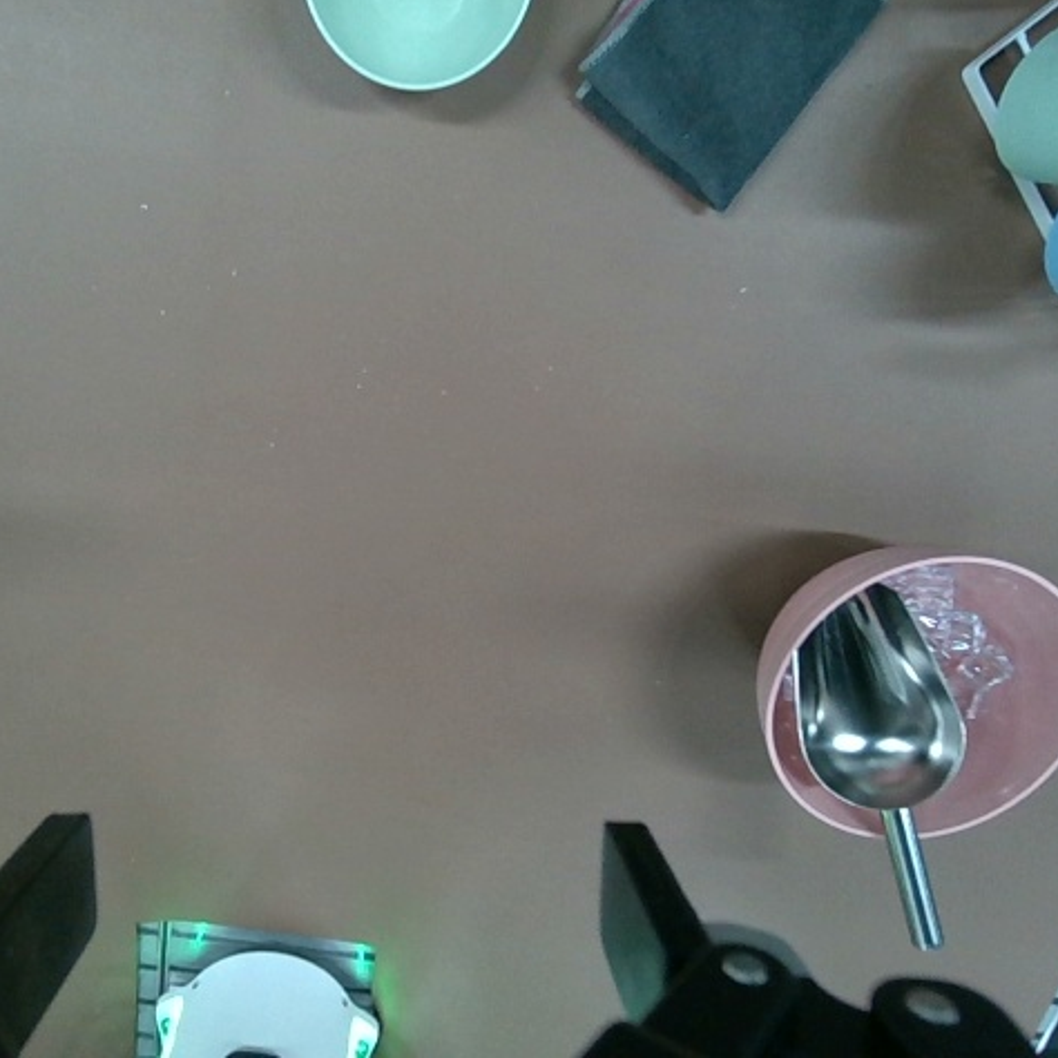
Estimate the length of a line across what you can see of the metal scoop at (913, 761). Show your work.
Actual span ~ 8.2 cm
Edge pixels: (847, 799), (965, 732)
Span in pixels = sqrt((965 - 847)**2 + (799 - 732)**2) = 136 px
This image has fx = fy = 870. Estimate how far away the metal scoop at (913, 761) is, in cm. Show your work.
Distance from the camera = focal length * actual span / span in pixels = 870 * 8.2 / 136 = 52.5 cm
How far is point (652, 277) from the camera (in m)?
0.533
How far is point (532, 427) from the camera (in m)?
0.566
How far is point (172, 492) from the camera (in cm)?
58.5
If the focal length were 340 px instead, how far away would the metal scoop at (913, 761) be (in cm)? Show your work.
Distance from the camera = focal length * actual span / span in pixels = 340 * 8.2 / 136 = 20.5 cm
